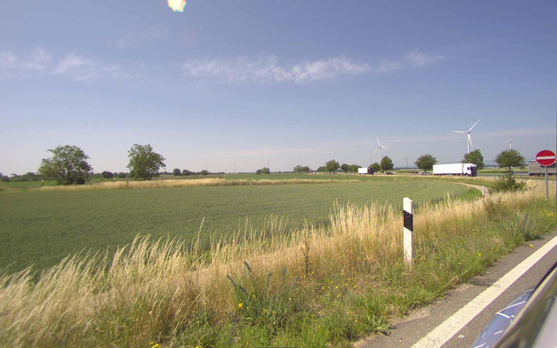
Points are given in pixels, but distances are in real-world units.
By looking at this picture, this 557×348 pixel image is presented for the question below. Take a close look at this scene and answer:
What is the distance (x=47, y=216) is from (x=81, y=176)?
64.4 m

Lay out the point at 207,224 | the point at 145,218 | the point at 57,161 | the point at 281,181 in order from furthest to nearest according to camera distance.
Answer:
the point at 57,161 > the point at 281,181 > the point at 145,218 > the point at 207,224

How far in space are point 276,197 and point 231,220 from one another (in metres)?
14.6

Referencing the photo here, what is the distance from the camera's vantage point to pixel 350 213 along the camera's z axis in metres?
21.0

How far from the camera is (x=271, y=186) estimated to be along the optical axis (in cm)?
5148

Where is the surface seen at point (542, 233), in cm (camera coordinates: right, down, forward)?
(692, 155, 744)

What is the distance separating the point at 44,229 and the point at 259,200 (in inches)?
716

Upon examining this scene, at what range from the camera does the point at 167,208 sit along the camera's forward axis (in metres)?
25.7

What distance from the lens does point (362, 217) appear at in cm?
2114

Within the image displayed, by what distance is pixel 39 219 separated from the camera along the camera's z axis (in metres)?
20.9

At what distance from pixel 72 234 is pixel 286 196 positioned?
22403 mm

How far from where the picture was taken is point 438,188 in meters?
40.9

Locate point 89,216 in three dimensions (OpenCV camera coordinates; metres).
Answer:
(-14.10, 3.36, 21.86)

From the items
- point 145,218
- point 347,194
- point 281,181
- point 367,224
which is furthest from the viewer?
point 281,181

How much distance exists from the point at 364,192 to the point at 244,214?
21519 mm

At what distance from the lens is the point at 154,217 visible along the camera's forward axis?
21.0m

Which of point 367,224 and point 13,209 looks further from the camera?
point 13,209

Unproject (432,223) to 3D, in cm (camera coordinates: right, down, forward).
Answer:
(415, 133, 758)

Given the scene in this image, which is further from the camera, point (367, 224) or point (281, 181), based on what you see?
point (281, 181)

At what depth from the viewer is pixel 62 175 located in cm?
7855

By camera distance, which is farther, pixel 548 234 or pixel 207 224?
pixel 207 224

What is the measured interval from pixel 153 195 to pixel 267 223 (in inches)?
988

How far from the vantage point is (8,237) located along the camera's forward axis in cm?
1557
